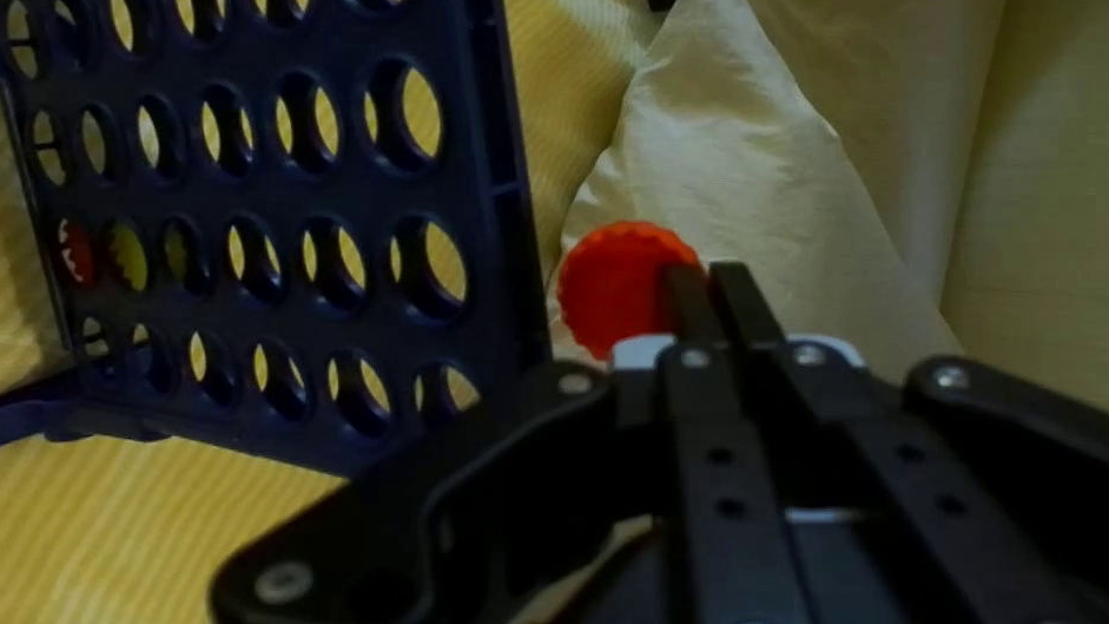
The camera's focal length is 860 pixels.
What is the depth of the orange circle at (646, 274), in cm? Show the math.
Actual span ~ 3.0 cm
Edge pixels: (562, 311), (694, 254)
Apparent span = sqrt((694 - 562)**2 + (311 - 254)**2) = 144 px
Distance from the camera = focal length * actual span / apparent span = 860 * 3.0 / 144 = 17.9 cm
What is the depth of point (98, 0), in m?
0.243
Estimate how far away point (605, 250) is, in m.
0.171
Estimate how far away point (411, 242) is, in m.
0.202
